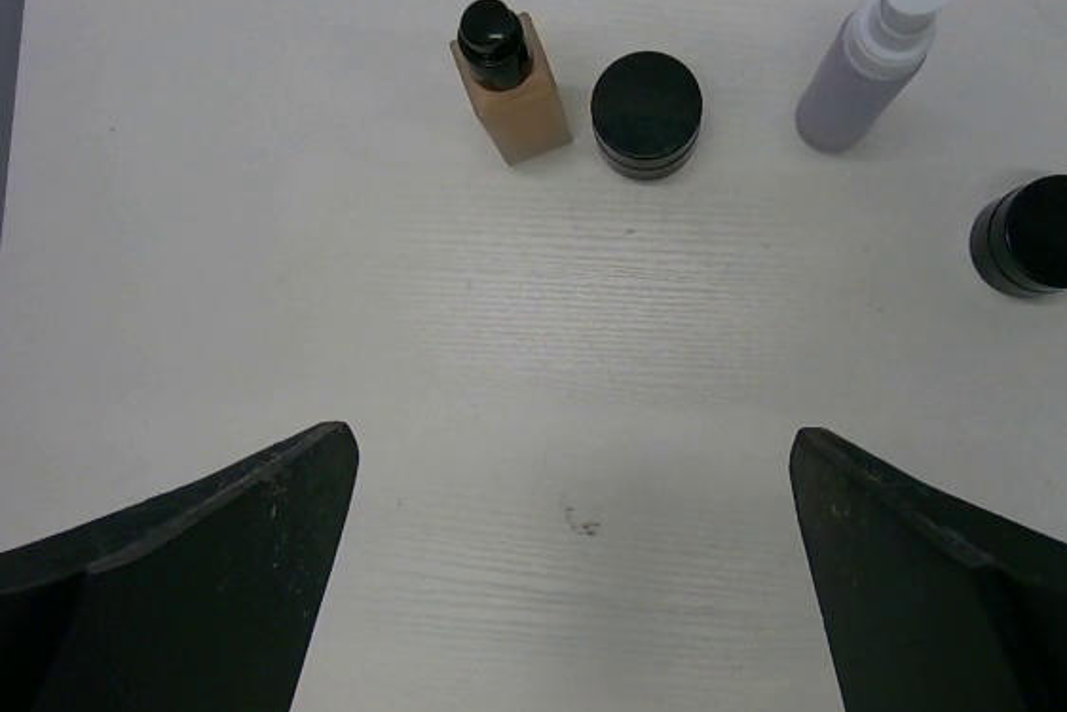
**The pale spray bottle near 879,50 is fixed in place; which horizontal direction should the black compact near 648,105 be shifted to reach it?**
Right.

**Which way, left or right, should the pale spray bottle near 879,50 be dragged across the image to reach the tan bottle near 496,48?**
Left.

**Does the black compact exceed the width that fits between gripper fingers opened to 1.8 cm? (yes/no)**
Yes.

